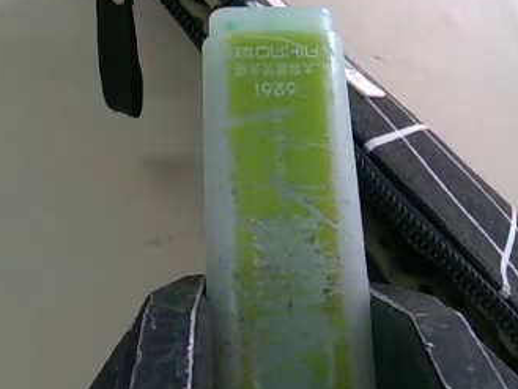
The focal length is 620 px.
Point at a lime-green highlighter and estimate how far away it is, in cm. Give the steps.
Position in the image: (282, 262)
Edges: (212, 311), (369, 306)
Span in the image = √((369 - 212)² + (311 - 306)²) = 157 px
True span ≈ 2.3 cm
Distance = focal length · true span / span in the image = 620 · 2.3 / 157 = 9.1 cm
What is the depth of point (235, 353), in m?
0.086
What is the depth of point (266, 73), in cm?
10.3
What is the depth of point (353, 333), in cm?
8.7
